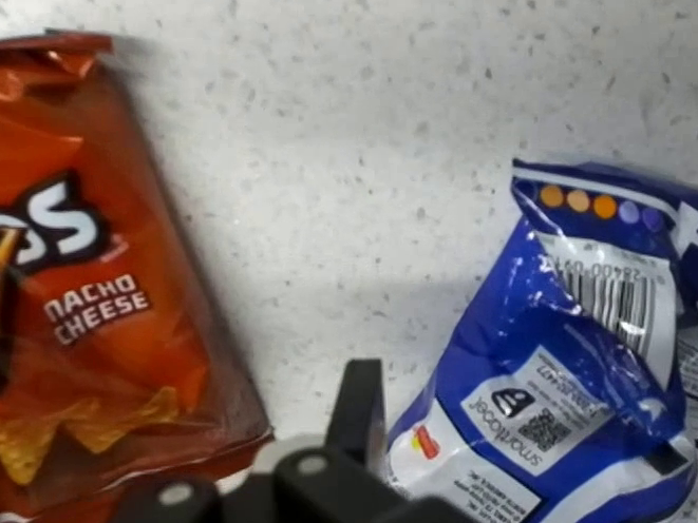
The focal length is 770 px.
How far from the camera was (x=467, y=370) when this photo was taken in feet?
0.678

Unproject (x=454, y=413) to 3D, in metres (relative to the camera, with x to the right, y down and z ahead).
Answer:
(0.028, 0.041, 0.202)

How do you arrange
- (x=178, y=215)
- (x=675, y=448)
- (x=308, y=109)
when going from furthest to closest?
(x=178, y=215) → (x=308, y=109) → (x=675, y=448)

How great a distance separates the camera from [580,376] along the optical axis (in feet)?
0.602

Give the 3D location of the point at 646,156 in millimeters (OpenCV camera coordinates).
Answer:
(77, -27, 194)

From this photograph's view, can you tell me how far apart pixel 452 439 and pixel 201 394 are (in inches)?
2.78

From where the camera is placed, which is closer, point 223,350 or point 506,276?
point 506,276

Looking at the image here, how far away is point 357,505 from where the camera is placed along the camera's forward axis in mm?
101

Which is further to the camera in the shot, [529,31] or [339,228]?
[339,228]

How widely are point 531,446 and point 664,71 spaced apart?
0.326 feet

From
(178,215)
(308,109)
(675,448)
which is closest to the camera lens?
(675,448)

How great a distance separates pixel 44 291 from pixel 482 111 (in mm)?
115

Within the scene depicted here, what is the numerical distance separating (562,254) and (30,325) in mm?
124

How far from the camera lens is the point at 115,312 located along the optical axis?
20.3 centimetres

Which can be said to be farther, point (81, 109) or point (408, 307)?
point (408, 307)

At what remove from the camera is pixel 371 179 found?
0.677 feet

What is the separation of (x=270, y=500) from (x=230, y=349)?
0.126 meters

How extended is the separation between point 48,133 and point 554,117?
0.385 feet

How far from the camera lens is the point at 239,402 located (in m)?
0.237

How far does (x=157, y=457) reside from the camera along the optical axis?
23.9 cm

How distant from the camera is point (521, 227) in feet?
0.604

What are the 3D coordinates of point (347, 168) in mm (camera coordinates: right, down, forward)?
(0, -24, 206)

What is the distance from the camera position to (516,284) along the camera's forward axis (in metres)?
0.187
